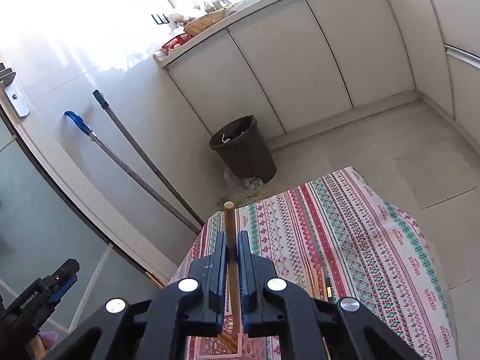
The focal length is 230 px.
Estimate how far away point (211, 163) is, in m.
1.25
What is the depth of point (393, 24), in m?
0.71
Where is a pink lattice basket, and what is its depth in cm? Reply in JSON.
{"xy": [208, 348], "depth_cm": 29.6}
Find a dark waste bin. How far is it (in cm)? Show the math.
Pixel: (239, 144)
Opposite edges: (224, 162), (265, 144)
Apparent size = √((265 - 224)² + (162 - 144)²) = 45 px
True size ≈ 21.2 cm
Depth = focal length · true size / apparent size = 230 · 21.2 / 45 = 108.4 cm
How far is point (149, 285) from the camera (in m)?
0.58
